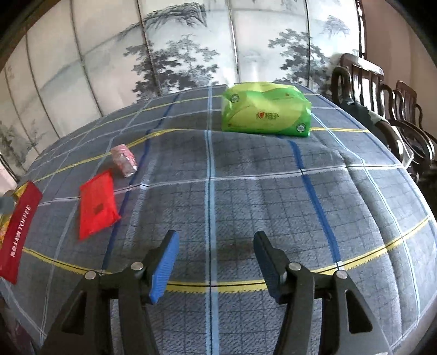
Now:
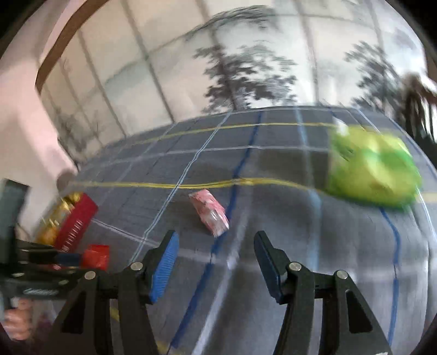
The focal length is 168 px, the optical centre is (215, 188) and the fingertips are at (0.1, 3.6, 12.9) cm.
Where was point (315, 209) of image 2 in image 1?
[208, 138]
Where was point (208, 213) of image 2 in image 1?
[119, 157]
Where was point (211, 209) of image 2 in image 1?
[121, 153]
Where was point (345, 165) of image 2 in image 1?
[232, 106]
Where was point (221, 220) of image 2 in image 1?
[128, 159]
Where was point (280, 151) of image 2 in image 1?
[187, 115]
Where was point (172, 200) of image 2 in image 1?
[101, 164]
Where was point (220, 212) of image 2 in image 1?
[127, 153]
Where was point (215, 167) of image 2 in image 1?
[134, 132]
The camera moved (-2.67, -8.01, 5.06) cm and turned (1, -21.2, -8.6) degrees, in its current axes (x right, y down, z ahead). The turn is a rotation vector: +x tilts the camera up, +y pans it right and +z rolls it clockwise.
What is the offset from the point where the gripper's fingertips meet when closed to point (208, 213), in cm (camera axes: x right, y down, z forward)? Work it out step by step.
Same point in image 1: (119, 157)
Lens distortion: too large to triangulate
Depth by eye ≈ 17.7 cm
Right of the camera = (x - centre x) · depth / focal length = (208 - 215) · 17.7 / 168 = -0.7 cm
Down from the camera = (y - centre y) · depth / focal length = (213 - 188) · 17.7 / 168 = 2.6 cm
Offset = (right, down, depth) - fingertips = (-0.7, 2.6, 17.7) - (0.1, 3.6, 12.9) = (-0.8, -1.0, 4.8) cm
Between the fingers? no
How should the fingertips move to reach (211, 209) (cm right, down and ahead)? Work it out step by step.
Same point in image 1: (121, 153)
Lens distortion: too large to triangulate
Depth by eye ≈ 18.0 cm
Right of the camera = (x - centre x) · depth / focal length = (211 - 215) · 18.0 / 168 = -0.4 cm
Down from the camera = (y - centre y) · depth / focal length = (209 - 188) · 18.0 / 168 = 2.2 cm
Offset = (right, down, depth) - fingertips = (-0.4, 2.2, 18.0) - (0.1, 3.6, 12.9) = (-0.5, -1.4, 5.1) cm
Between the fingers? no
